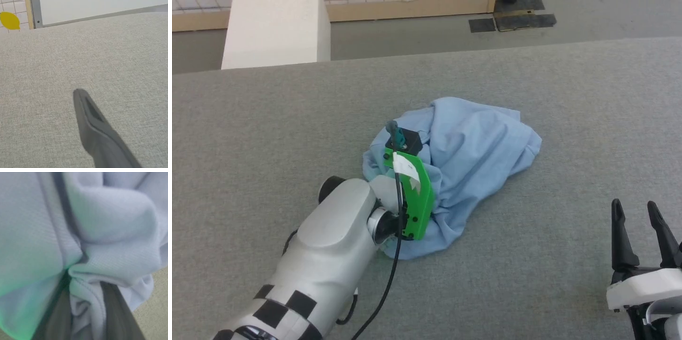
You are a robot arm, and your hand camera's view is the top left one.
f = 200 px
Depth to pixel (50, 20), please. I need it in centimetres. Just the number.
105.8

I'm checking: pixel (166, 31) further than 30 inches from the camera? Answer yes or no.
no

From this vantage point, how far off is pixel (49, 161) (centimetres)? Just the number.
16.0

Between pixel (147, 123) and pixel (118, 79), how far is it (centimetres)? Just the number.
6.2

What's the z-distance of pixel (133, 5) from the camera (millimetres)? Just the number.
1158

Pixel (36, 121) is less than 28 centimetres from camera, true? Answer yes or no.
yes

